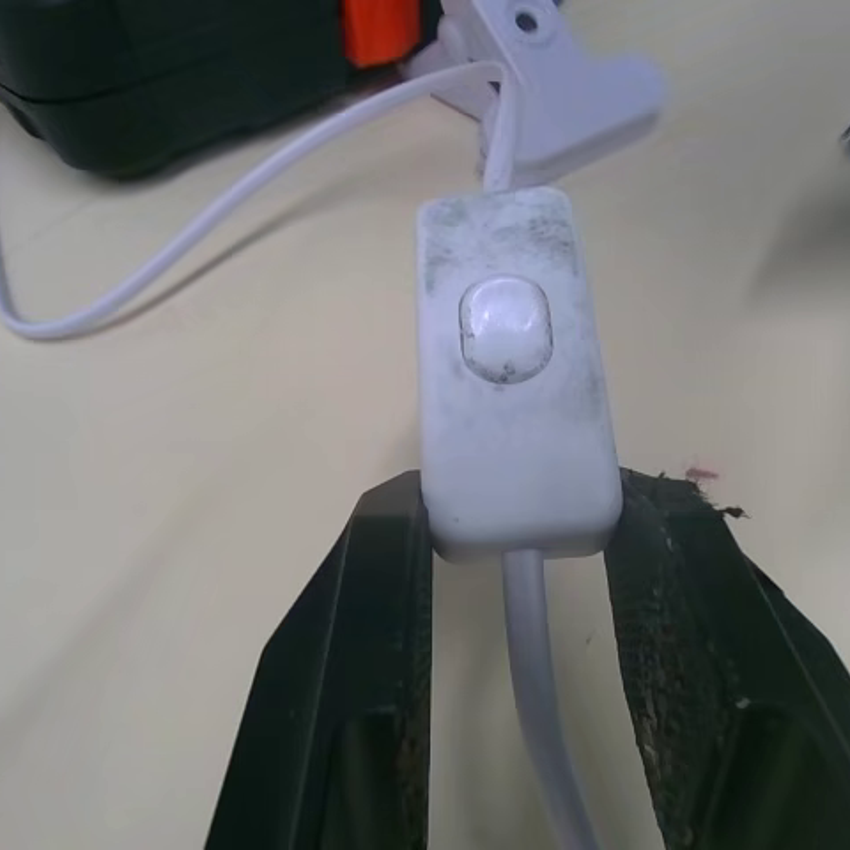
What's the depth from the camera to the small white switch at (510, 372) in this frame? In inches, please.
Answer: 3.4 in
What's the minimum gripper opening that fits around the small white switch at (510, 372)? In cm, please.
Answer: 1.1 cm
